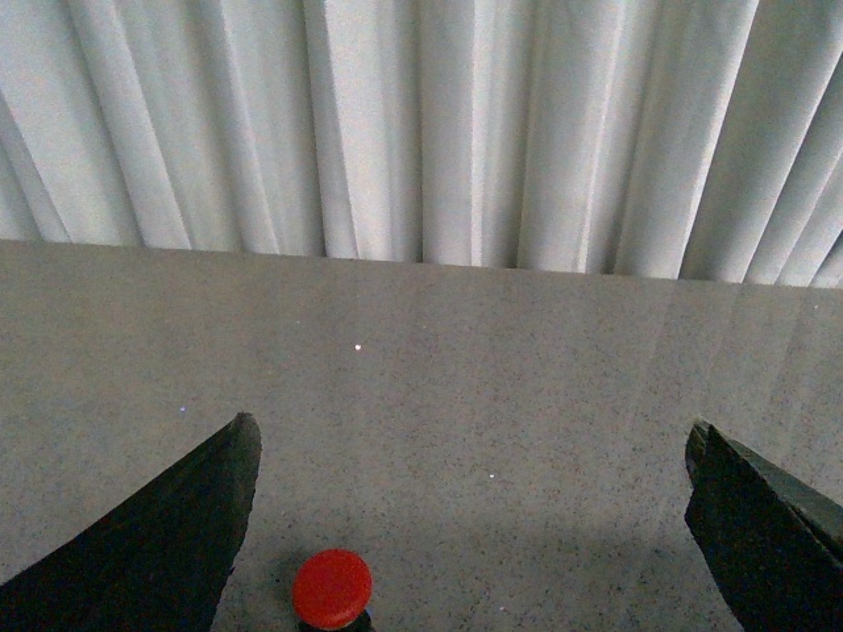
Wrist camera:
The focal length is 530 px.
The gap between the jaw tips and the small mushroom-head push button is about 182 mm.
